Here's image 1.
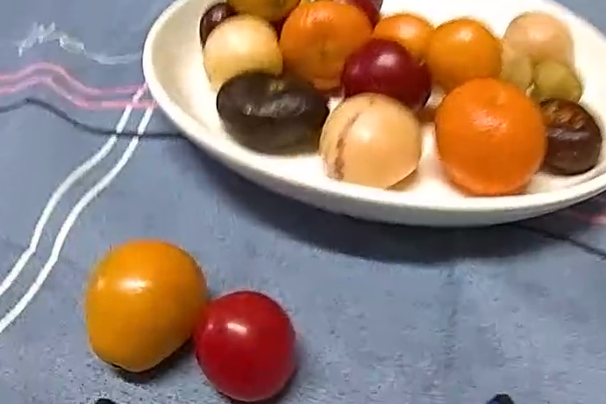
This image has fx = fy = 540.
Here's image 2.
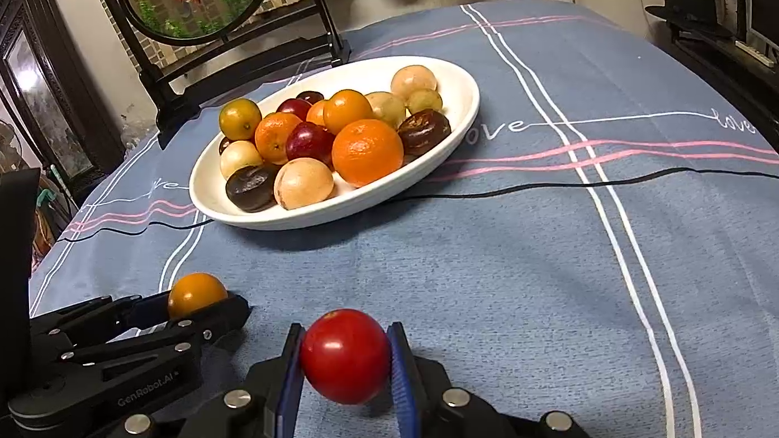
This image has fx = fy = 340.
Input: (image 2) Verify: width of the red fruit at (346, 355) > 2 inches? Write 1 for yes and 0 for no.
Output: 0
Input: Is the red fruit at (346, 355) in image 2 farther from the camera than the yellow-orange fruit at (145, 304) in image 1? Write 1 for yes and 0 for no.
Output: 0
